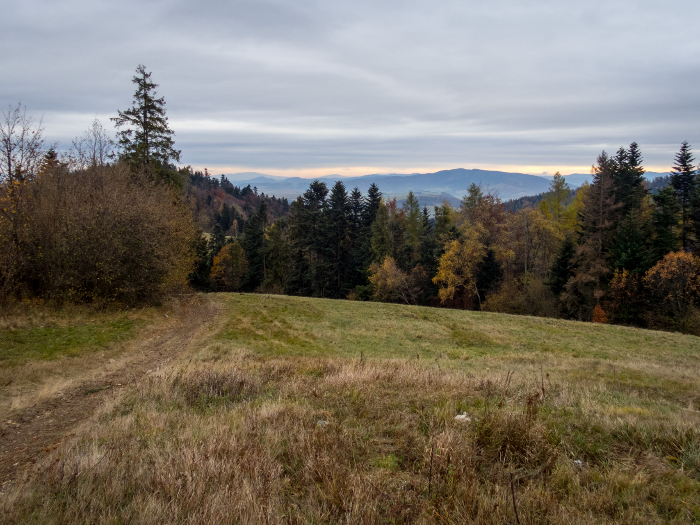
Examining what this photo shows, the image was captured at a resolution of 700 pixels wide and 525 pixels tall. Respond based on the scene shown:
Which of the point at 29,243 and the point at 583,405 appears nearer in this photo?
the point at 583,405

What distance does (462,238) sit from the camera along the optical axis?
142 ft

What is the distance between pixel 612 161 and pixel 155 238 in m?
44.6

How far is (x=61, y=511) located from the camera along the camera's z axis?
334 cm

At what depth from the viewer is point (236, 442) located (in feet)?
14.8

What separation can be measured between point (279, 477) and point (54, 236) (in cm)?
1715

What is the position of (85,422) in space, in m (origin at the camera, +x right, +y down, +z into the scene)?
(-4.50, 2.74, 6.38)

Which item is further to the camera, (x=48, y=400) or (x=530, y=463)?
(x=48, y=400)

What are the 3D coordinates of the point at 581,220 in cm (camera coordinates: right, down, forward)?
(2423, -438, 3685)

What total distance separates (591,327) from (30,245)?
30.9 m

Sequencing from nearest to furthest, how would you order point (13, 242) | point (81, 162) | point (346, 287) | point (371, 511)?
point (371, 511) < point (13, 242) < point (81, 162) < point (346, 287)

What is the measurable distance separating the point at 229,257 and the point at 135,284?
45473 millimetres

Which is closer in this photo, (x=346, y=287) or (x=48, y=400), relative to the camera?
(x=48, y=400)

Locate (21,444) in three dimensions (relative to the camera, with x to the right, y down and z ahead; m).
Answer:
(-5.20, 2.89, 5.96)

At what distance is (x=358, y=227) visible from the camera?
53835 mm

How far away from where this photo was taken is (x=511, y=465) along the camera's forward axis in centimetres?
379

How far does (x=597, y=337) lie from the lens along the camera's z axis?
20.9m

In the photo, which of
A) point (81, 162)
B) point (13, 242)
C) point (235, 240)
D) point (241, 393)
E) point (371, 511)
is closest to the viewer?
point (371, 511)

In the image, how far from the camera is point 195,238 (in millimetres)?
35523

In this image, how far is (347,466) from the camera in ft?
12.8

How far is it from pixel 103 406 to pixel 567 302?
39.5 meters

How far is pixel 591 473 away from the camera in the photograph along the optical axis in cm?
363

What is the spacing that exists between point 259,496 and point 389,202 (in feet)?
223
